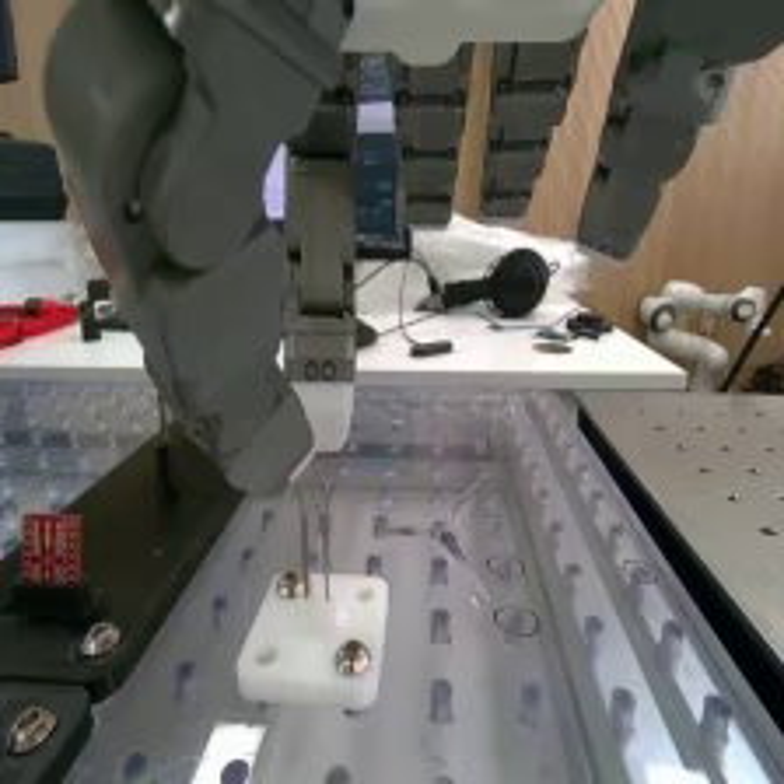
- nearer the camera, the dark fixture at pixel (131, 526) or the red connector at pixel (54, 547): The red connector.
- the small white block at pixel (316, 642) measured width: 1.6 inches.
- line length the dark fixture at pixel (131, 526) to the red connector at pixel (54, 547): 1.6 inches.
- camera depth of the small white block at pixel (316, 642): 5.5 inches.
